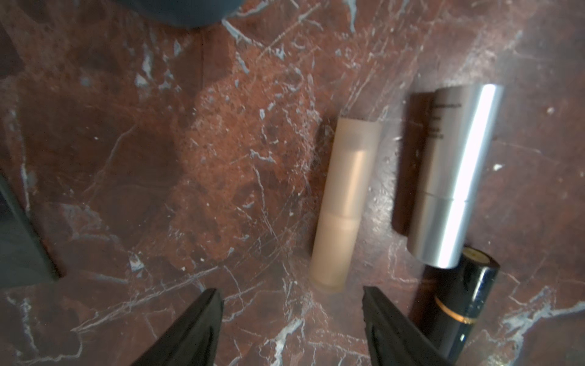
Q1. How far do the fingertips need to slide left or right to match up with the silver lipstick at (452, 177), in centimeters? Use signs: + is right.
A1. +6.9

Q2. The black lipstick at (462, 304) is on the left or the right of the end effector?
A2. right

Q3. How far does the hand have to reach forward to get level with the silver lipstick at (452, 177), in centimeters?
A3. 1.7

Q4. How long is a straight line from the fingertips to the beige lipstick at (345, 203), in centimeters?
A4. 4.8

Q5. fingertips to the black lipstick at (462, 304), forward component along the gripper's axis only, in centimeters?
A5. 0.5

